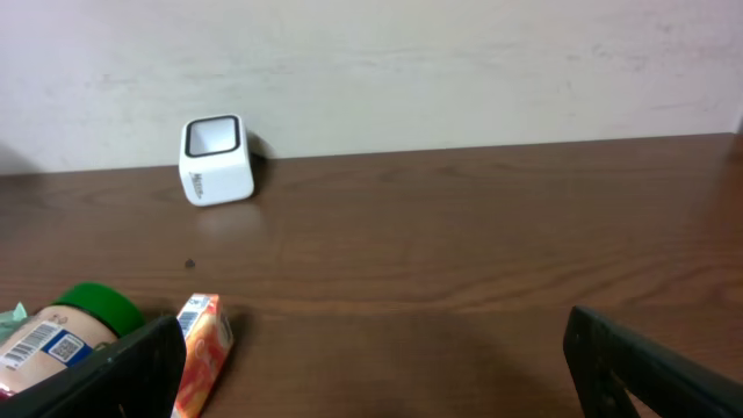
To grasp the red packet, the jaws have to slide left.
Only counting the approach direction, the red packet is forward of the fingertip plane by 129 millimetres.
